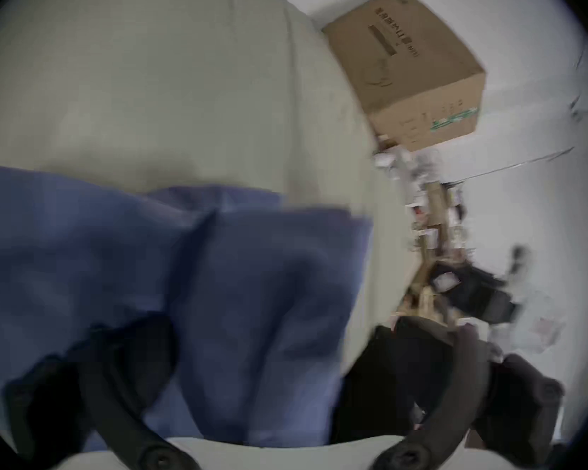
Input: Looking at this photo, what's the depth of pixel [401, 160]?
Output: 79.1 centimetres
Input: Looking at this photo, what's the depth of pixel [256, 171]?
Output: 17.1 centimetres
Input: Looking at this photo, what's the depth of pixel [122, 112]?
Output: 8.3 centimetres
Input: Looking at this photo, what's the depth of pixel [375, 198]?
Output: 43.6 centimetres
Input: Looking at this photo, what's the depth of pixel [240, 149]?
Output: 15.9 centimetres
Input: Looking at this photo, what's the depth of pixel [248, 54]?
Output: 18.6 centimetres
